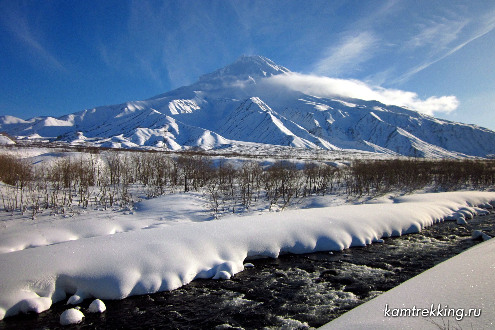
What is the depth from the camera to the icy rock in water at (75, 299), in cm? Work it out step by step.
Edges: (68, 299), (83, 300)
Actual span across the view ≈ 34.1 cm
Span in the image = √((83 − 68)² + (300 − 299)²) = 15 px
Focal length ≈ 230 px
Depth = focal length × actual span / span in the image = 230 × 34.1 / 15 = 522.9 cm
